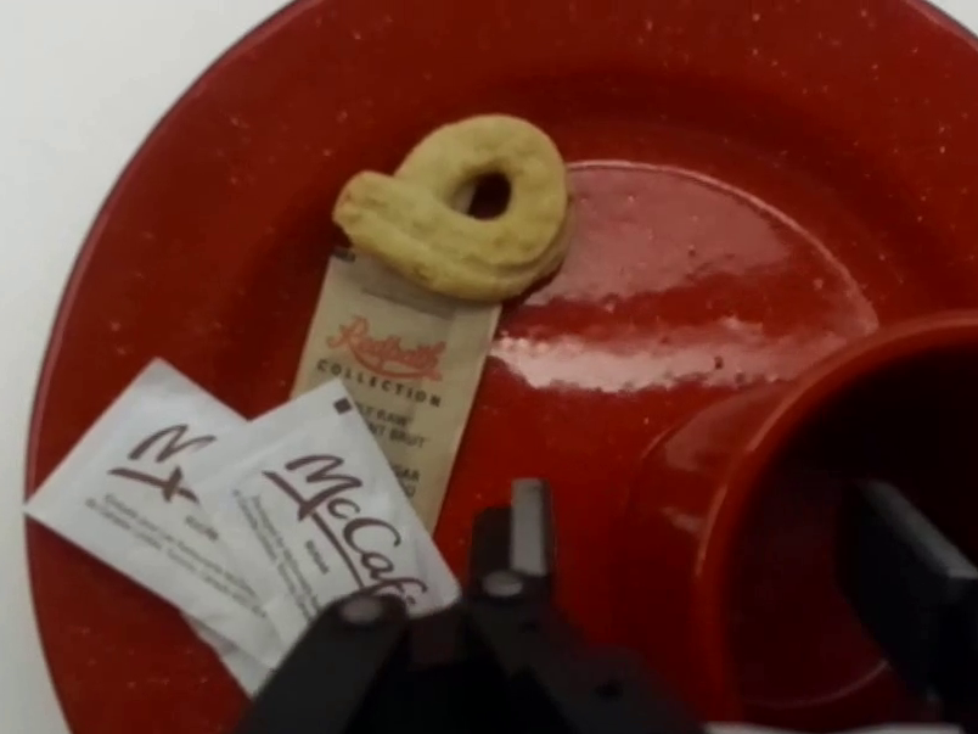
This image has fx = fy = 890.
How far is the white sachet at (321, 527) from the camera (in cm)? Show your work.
Real size: about 3.8 cm
Endpoints: (242, 572), (398, 484)
Size in pixels = sqrt((398 - 242)^2 + (572 - 484)^2) = 179 px
Depth = focal length * real size / size in pixels = 890 * 3.8 / 179 = 18.9 cm
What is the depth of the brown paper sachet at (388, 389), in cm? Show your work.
Real size: about 4.1 cm
Endpoints: (300, 362), (469, 414)
Size in pixels = sqrt((469 - 300)^2 + (414 - 362)^2) = 177 px
Depth = focal length * real size / size in pixels = 890 * 4.1 / 177 = 20.6 cm
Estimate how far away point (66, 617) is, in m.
0.186
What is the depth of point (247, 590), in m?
0.190
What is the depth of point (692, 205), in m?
0.217
